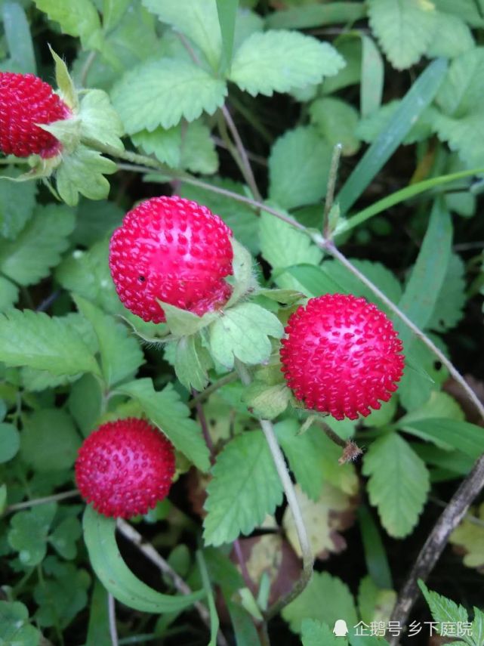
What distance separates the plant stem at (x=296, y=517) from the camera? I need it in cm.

That's 10.6 centimetres.

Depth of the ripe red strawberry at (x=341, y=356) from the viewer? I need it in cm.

9.9 centimetres from the camera.

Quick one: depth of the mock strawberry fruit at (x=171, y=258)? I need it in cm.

The depth is 9.7 centimetres.

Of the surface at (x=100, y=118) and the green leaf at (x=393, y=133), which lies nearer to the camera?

The surface at (x=100, y=118) is in front.

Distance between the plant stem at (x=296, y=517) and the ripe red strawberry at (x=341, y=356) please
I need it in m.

0.020 metres

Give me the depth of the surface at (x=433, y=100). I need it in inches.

5.5 inches from the camera.

